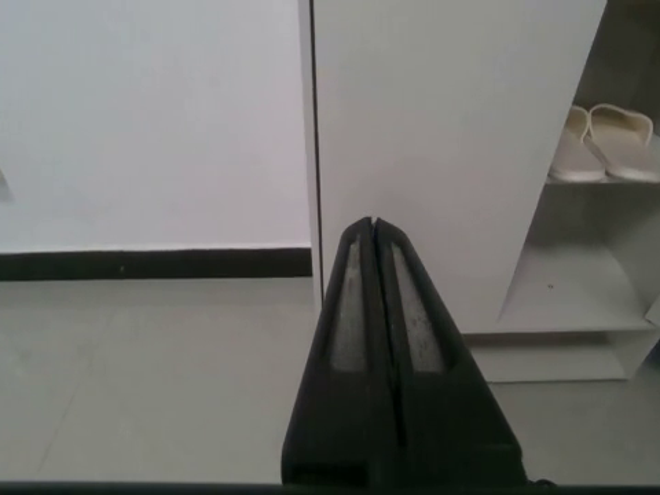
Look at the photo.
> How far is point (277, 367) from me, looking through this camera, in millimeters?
approximately 608 millimeters
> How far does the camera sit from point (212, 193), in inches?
approximately 25.1 inches
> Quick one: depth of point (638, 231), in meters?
approximately 0.543 meters
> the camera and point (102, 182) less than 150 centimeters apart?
yes
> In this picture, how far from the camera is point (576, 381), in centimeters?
approximately 60.2 centimeters
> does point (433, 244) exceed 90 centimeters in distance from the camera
no
